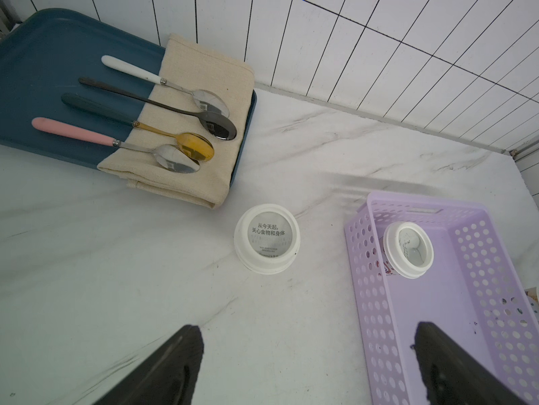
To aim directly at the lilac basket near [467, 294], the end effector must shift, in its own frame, down.
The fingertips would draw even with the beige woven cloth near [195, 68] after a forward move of 34 centimeters.
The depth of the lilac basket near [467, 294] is 41 centimeters.
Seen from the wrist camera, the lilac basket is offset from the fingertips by 30 centimeters to the right.
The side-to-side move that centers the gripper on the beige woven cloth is 17 centimeters to the left.
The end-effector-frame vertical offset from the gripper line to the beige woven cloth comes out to 10 centimeters up.
